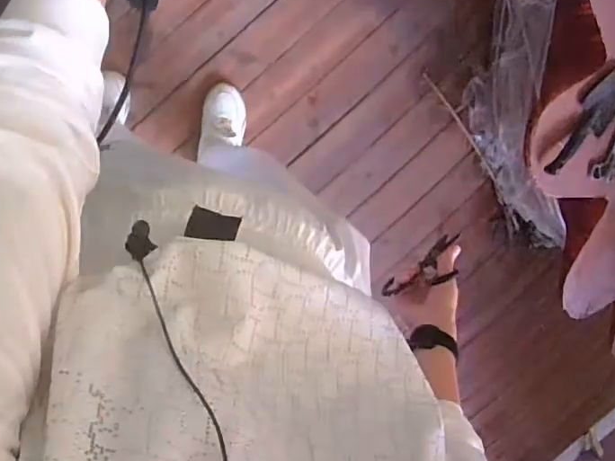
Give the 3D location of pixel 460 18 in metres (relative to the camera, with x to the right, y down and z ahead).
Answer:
(0.435, -0.516, 1.339)

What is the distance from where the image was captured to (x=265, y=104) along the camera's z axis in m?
1.324

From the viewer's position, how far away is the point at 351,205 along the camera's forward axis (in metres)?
1.451

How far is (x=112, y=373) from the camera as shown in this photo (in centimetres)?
21.9

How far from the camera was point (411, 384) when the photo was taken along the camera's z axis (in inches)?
13.55

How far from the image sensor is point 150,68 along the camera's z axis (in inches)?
47.69

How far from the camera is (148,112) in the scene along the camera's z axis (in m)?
1.259

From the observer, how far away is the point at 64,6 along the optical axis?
0.941ft

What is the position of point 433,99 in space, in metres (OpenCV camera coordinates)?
(0.346, -0.321, 1.406)

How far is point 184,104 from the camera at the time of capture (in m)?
1.277

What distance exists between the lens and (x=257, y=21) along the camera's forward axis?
125.3 centimetres

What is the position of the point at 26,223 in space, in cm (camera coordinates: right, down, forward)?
(-12.5, -0.2, 22.5)
